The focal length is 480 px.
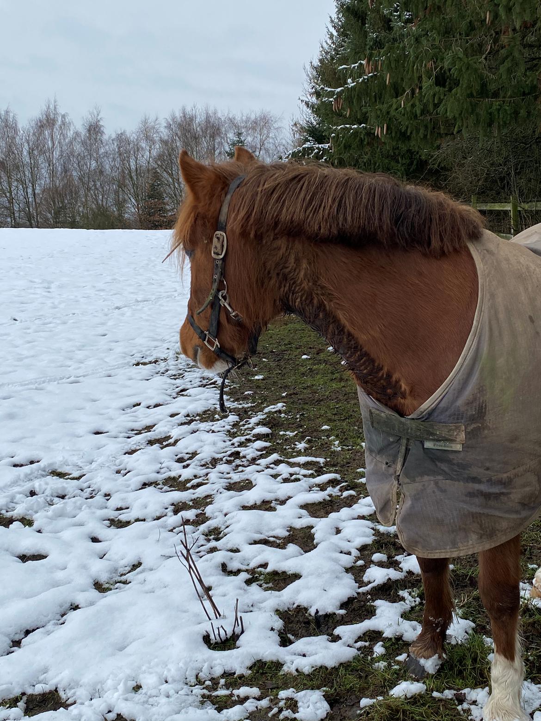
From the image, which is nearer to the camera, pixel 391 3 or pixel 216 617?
pixel 216 617

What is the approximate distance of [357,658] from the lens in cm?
203

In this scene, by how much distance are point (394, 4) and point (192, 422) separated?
528 cm

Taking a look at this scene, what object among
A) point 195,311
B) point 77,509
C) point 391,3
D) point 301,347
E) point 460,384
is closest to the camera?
point 460,384

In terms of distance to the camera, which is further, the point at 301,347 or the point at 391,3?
the point at 301,347

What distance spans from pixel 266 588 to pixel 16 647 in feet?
3.88

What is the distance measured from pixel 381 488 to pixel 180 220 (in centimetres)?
122

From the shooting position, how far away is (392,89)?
610 cm

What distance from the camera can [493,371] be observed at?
1.41m

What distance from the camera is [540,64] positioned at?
17.2 ft

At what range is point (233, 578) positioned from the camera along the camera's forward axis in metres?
2.58

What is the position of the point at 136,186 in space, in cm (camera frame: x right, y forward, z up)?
(-808, 2911, 1051)

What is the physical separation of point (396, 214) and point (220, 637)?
1.92m

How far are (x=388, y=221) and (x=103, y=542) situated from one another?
2.57 meters

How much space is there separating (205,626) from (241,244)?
1.74m

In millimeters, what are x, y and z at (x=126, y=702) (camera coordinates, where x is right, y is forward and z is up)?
(-552, 1854, -1317)

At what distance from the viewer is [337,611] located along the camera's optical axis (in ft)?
7.55

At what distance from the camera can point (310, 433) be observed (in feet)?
14.3

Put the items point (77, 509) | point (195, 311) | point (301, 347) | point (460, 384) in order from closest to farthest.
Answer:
point (460, 384), point (195, 311), point (77, 509), point (301, 347)

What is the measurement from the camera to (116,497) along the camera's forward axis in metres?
3.53

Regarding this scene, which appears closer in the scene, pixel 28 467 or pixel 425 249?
pixel 425 249

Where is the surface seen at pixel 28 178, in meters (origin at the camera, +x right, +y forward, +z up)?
(-15.24, 30.34, 11.45)

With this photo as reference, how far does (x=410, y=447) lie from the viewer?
155 cm
